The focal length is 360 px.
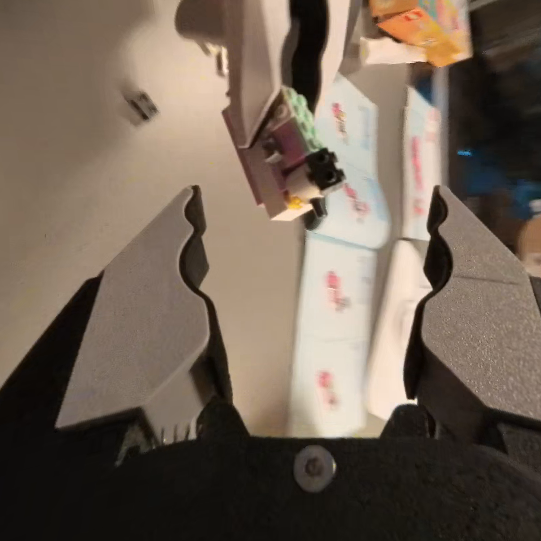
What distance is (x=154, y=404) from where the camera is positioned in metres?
0.07

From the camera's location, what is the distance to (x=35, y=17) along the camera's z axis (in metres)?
0.18

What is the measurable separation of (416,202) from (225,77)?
0.36m

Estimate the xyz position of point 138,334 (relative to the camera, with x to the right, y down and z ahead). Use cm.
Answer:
(-2.6, 1.2, 8.2)

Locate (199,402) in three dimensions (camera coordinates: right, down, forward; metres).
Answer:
(-0.013, 0.024, 0.078)

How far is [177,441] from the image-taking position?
0.08 m

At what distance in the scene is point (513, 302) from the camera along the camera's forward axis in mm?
76

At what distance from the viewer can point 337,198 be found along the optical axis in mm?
336

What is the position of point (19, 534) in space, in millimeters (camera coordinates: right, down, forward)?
(-32, 33, 58)

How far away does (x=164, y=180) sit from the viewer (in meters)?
0.24

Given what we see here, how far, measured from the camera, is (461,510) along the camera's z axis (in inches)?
1.90

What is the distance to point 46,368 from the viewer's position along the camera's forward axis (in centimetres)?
7.8

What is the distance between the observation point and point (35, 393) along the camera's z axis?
0.243 ft

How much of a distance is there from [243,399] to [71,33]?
0.26 meters
